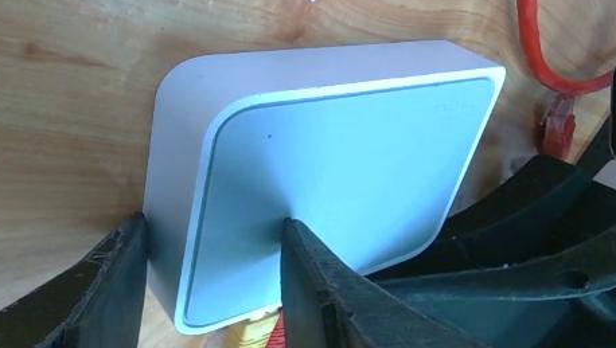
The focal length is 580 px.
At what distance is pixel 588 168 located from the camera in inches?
12.33

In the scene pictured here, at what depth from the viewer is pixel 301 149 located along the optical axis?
5.45 inches

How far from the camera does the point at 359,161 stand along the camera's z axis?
15.5 centimetres

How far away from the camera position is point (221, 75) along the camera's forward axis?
12.6 cm

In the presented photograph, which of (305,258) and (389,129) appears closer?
(305,258)

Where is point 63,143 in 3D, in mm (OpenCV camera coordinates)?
(-53, -7, 120)

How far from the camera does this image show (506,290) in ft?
0.611

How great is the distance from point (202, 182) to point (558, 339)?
0.435 ft

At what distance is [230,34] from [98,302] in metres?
0.073

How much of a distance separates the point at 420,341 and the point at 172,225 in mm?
72

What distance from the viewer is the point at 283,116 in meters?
0.128

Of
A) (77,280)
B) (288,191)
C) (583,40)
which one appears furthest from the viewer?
(583,40)

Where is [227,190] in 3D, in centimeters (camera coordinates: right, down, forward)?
(-1.8, 0.4, 12.9)

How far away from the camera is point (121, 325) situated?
101 millimetres

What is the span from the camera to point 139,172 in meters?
0.138

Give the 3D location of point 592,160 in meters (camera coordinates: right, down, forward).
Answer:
(0.139, -0.007, 0.312)

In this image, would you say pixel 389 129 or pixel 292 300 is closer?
pixel 292 300

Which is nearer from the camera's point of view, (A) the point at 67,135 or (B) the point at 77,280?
(B) the point at 77,280

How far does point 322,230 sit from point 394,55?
0.051 metres

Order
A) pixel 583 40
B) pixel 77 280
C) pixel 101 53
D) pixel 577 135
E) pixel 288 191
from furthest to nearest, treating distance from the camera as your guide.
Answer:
pixel 577 135 → pixel 583 40 → pixel 288 191 → pixel 101 53 → pixel 77 280

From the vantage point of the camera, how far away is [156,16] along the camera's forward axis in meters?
0.119

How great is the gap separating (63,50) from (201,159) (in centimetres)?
3.5
